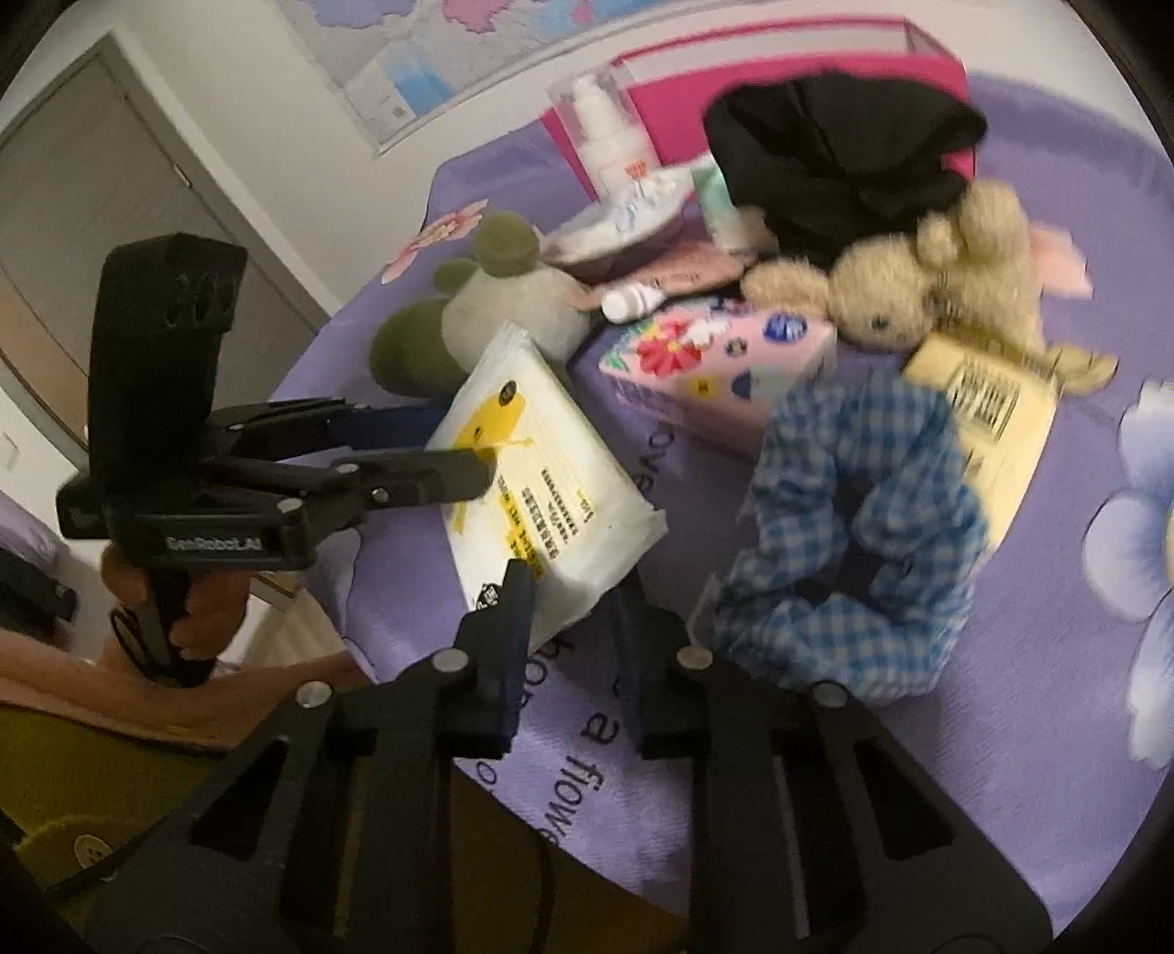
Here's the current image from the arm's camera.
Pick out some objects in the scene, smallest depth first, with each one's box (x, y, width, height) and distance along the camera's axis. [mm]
- black fabric cap: [704, 72, 283, 197]; 95 mm
- white plastic packet: [429, 324, 238, 327]; 131 mm
- pink floral tissue pack: [599, 298, 237, 159]; 137 mm
- white plastic packet: [540, 167, 153, 107]; 167 mm
- green grey plush toy: [369, 212, 220, 185]; 206 mm
- white pump bottle: [571, 74, 89, 123]; 210 mm

